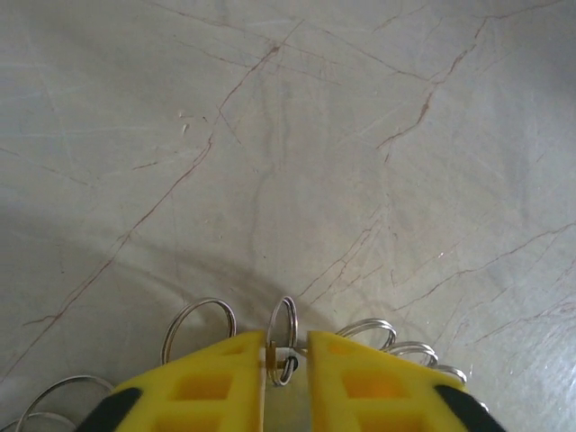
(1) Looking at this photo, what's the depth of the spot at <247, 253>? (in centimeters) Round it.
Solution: 10 centimeters.
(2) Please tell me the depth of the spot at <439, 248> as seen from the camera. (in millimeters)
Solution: 118 millimeters.
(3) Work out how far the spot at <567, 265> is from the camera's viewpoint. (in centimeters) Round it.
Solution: 13 centimeters.
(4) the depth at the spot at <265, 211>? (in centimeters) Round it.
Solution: 10 centimeters.
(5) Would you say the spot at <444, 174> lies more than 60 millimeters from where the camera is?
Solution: Yes.
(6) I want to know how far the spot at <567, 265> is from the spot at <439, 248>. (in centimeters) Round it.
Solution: 6 centimeters.
